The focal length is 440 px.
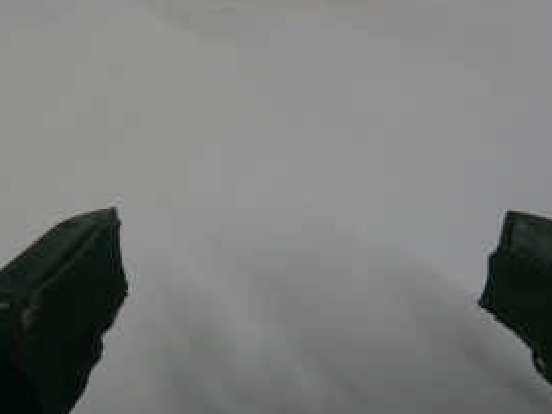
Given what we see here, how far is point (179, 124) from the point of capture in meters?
0.212

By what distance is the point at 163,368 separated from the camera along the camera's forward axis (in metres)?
0.134

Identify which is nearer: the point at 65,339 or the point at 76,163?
the point at 65,339

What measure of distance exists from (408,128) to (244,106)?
0.080m

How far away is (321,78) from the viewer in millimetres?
237

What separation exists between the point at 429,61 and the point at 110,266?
222 mm

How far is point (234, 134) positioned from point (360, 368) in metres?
0.119

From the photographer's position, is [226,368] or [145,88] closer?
[226,368]

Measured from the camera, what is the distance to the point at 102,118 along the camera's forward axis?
8.48 inches

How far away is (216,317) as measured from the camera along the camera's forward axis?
0.146 m

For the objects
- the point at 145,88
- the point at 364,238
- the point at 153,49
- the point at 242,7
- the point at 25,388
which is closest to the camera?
the point at 25,388

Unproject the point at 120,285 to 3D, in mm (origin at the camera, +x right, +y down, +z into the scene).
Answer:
(-30, 15, 84)

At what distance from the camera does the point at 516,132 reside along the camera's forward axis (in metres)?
0.207

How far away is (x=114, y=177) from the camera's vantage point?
0.617ft

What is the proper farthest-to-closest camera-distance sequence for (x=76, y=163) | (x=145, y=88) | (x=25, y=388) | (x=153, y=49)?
(x=153, y=49) → (x=145, y=88) → (x=76, y=163) → (x=25, y=388)

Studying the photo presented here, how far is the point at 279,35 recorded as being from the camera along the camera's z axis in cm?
26.8

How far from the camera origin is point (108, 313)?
8.0 centimetres

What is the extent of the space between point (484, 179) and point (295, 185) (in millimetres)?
79

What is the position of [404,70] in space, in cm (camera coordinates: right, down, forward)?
(7.0, -7.4, 24.1)

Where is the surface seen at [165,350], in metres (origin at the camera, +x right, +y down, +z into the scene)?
(-0.035, 0.045, 0.138)

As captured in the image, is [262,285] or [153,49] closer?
[262,285]

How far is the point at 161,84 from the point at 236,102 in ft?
0.147

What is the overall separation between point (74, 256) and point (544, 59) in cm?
26.8
